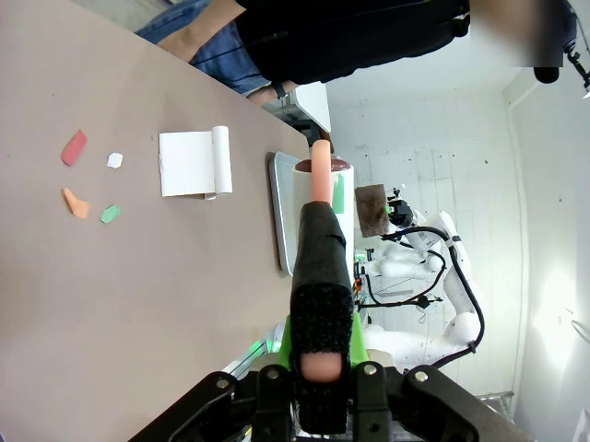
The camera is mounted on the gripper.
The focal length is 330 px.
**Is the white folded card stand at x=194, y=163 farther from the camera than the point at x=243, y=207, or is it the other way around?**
the point at x=243, y=207

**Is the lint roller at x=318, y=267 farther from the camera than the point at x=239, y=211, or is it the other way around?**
the point at x=239, y=211

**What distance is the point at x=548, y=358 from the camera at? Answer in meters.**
2.599 m

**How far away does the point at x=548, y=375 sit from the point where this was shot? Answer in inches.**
101.0 in

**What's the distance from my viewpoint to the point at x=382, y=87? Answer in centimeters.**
341.5 cm

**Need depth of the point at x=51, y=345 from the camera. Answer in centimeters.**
28.0 cm

